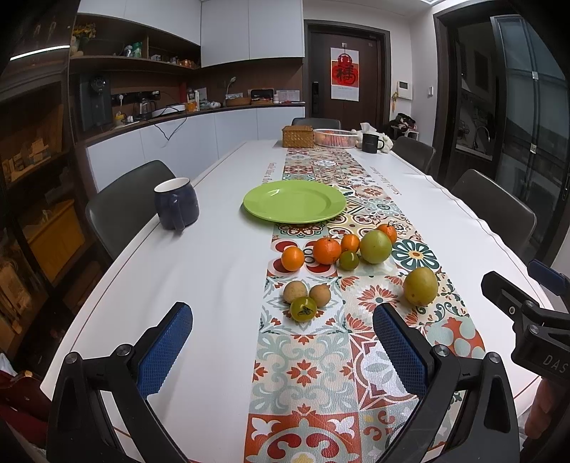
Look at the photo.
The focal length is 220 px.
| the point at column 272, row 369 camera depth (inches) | 7.5 |
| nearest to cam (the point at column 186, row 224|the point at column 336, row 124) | point at column 186, row 224 |
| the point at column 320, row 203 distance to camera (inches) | 18.5 |
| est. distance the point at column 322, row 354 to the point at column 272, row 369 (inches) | 2.1 |
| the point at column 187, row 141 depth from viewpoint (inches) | 55.4 |
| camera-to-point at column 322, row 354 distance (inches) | 7.9 |
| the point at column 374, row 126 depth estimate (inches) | 87.0 |
